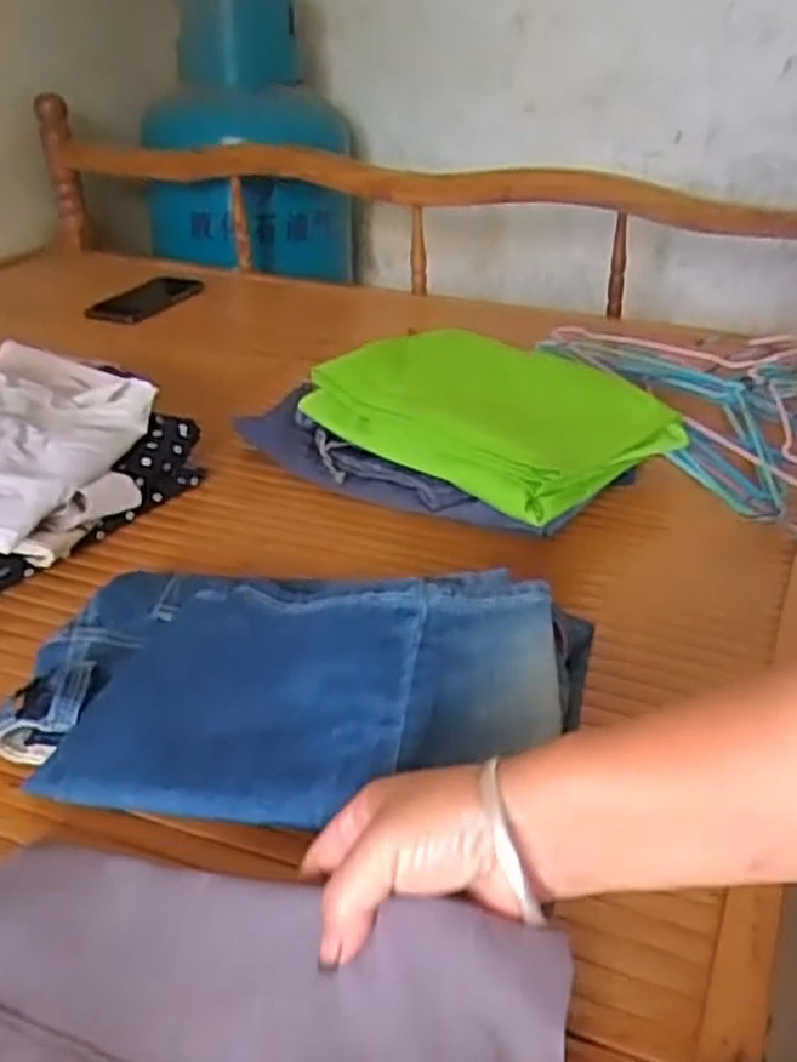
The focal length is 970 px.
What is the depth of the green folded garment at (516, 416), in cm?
82.9
